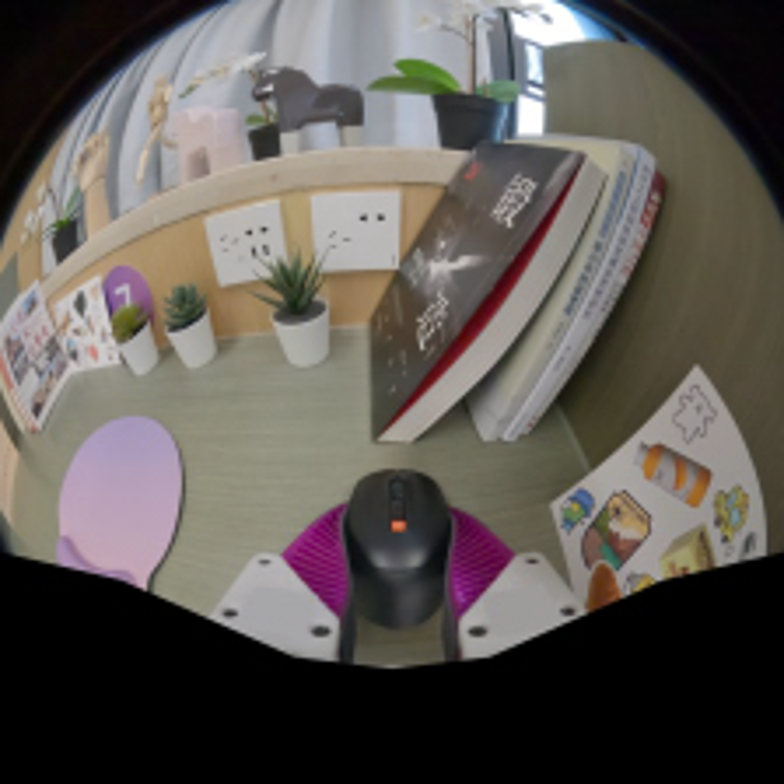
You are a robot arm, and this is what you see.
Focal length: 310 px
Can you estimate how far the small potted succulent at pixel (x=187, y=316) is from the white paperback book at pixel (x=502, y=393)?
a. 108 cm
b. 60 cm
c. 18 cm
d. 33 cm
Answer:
d
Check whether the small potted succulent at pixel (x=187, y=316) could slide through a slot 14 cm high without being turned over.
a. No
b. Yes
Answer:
b
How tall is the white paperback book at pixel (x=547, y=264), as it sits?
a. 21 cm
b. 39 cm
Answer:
a
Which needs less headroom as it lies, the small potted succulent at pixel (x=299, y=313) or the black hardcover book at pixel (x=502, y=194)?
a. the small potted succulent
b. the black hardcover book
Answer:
a
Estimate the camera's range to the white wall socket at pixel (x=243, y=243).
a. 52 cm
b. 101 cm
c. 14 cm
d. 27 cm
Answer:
d
